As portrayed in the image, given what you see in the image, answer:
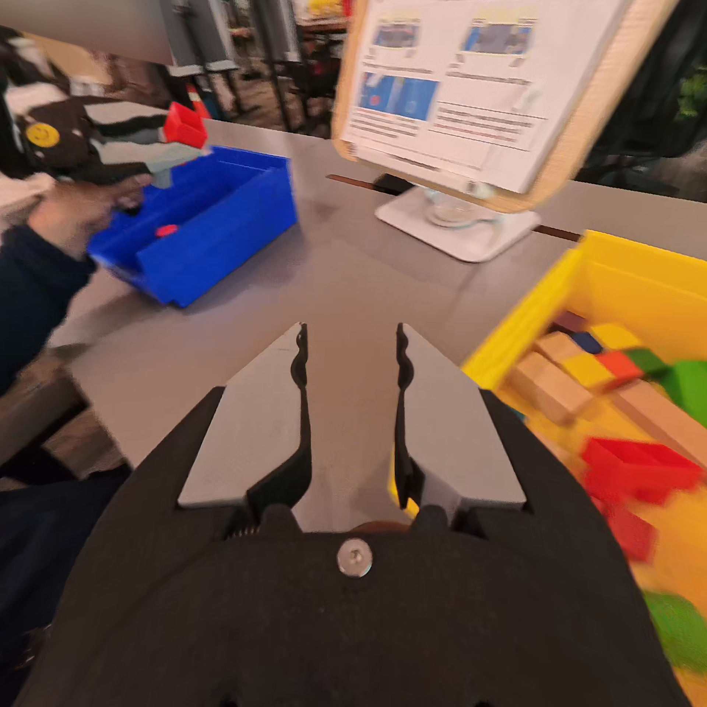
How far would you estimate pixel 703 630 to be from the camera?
174 millimetres

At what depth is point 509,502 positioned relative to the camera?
0.204 ft

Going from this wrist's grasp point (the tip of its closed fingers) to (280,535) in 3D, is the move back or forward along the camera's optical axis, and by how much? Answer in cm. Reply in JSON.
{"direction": "back", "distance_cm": 10.0}

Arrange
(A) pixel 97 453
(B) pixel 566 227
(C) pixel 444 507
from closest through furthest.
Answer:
(C) pixel 444 507 < (B) pixel 566 227 < (A) pixel 97 453

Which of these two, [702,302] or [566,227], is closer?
[702,302]

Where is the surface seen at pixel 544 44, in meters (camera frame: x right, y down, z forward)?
(0.172, -0.278, 0.267)

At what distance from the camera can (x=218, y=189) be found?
1.960ft

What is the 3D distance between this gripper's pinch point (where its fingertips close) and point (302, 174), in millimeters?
668

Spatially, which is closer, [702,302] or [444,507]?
[444,507]

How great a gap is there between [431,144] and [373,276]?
0.170 metres

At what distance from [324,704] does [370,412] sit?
0.888 ft

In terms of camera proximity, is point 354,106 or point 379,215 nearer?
point 354,106

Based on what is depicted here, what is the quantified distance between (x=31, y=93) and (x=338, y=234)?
60.4 centimetres

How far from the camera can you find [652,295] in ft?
0.878

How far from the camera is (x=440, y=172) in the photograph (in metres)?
0.340

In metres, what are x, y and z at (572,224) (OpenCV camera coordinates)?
(0.332, -0.195, 0.449)

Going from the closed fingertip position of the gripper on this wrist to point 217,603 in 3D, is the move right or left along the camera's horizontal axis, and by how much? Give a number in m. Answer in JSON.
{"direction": "left", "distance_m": 0.020}

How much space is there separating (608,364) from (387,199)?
45.1 centimetres

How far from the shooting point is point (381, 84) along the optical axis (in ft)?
1.250

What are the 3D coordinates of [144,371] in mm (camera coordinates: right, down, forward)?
(-267, 23, 378)

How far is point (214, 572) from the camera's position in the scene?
48mm

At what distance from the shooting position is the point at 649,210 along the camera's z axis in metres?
0.445

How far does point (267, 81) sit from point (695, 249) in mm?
6183

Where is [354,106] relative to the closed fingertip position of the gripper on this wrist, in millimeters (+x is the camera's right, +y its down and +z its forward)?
(2, -333, 263)

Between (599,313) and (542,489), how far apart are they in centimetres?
33.2

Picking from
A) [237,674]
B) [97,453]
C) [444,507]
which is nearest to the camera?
[237,674]

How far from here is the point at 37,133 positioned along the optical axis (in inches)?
11.83
